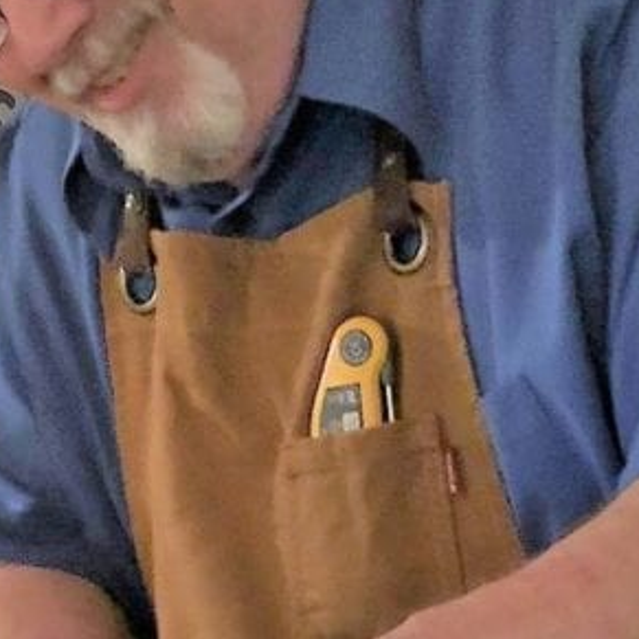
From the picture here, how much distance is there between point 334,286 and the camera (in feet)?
2.55

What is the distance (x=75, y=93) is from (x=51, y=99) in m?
0.02

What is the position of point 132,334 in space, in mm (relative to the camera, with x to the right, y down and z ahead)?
(-95, 8, 837)

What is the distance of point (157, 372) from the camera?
822 mm

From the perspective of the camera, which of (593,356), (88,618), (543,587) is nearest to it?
(543,587)

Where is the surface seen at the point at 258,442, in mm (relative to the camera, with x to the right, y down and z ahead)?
(-30, 60, 813)

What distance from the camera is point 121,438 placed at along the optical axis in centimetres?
86

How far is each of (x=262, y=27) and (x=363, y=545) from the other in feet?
0.82

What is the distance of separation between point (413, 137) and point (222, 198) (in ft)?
0.38

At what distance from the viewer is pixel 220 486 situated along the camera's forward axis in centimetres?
81

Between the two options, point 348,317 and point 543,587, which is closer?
point 543,587

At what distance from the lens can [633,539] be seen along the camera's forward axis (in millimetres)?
587

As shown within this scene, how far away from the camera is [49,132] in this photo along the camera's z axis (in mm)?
890

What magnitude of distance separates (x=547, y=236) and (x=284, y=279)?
0.15 meters

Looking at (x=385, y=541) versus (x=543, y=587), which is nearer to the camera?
(x=543, y=587)

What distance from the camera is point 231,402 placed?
0.81 metres

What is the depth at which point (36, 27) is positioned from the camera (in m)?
0.73

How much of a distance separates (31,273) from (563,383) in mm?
308

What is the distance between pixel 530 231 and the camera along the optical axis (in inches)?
28.2

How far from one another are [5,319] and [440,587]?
27 cm

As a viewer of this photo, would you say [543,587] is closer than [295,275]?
Yes

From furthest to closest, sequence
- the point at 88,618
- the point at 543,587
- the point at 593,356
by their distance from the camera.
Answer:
the point at 88,618 > the point at 593,356 > the point at 543,587

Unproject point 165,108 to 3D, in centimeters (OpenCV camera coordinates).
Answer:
(-7, -10, 76)
